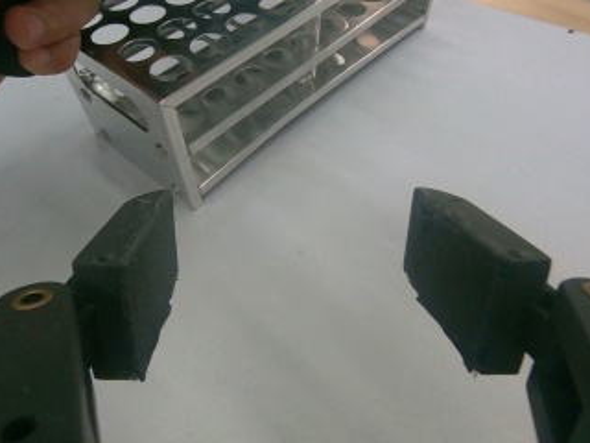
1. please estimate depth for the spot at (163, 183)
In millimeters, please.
226 millimeters
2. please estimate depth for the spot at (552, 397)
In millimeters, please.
69 millimeters
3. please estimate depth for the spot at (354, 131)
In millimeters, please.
254 millimeters
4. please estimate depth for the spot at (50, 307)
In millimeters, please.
63 millimeters
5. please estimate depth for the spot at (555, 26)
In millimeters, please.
322 millimeters
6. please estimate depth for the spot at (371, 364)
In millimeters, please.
170 millimeters
